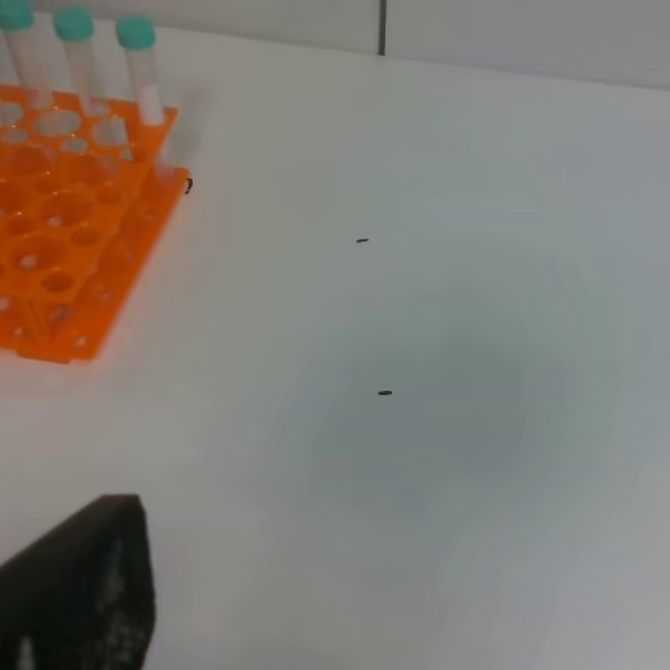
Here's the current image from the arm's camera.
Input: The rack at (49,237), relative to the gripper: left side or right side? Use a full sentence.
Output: The rack at (49,237) lies to the gripper's left.
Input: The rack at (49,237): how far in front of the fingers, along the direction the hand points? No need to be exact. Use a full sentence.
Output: Along where the gripper points, the separation between its tips and the rack at (49,237) is 0.34 m.
